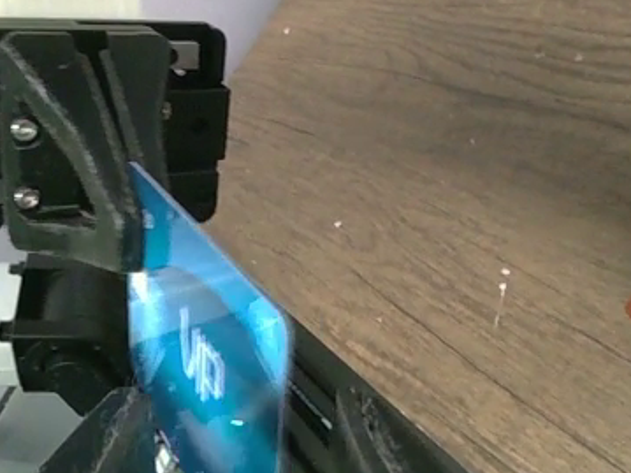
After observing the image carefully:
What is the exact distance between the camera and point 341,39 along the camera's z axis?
1.892 feet

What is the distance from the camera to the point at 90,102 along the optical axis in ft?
0.551

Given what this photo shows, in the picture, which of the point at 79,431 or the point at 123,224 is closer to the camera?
the point at 79,431

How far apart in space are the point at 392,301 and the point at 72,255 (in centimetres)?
26.5

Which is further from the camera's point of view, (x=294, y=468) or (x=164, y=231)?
(x=294, y=468)

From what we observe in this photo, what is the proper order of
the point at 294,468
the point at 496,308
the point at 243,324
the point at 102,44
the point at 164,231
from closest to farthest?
the point at 243,324 → the point at 164,231 → the point at 102,44 → the point at 496,308 → the point at 294,468

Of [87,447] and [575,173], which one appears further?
[575,173]

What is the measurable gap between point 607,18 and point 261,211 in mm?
278

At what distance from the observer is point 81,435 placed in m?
0.076

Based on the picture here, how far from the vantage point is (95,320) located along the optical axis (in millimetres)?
400

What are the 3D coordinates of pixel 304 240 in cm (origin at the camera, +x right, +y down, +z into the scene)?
(-0.9, 0.2, 49.6)

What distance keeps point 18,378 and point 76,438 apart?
0.367 meters

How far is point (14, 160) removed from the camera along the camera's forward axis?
0.619 feet

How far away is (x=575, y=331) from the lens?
0.329 meters

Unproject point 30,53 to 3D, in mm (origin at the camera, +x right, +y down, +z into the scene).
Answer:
(-77, -49, 174)

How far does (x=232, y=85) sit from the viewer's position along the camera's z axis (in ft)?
2.243

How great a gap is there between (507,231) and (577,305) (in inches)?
2.32

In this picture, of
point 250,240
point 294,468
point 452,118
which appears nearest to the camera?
point 294,468

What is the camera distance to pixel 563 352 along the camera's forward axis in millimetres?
329

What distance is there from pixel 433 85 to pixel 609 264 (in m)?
0.187

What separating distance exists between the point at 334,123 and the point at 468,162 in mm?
142

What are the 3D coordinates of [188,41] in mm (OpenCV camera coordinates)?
(-43, -66, 225)

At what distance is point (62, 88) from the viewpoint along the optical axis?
0.553 feet
